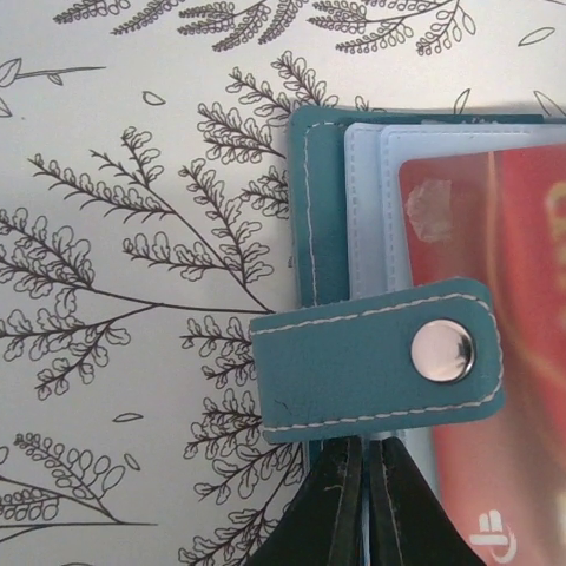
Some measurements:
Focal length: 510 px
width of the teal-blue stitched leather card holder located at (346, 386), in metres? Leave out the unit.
0.020
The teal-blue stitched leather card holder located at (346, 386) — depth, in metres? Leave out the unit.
0.079
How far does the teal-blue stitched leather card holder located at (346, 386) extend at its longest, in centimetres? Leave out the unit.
3.8
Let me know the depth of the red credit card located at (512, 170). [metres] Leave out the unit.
0.101
